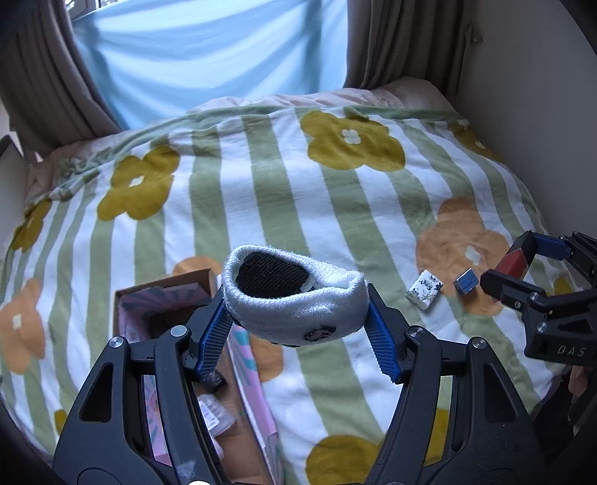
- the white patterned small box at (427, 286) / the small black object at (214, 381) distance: 36.6 centimetres
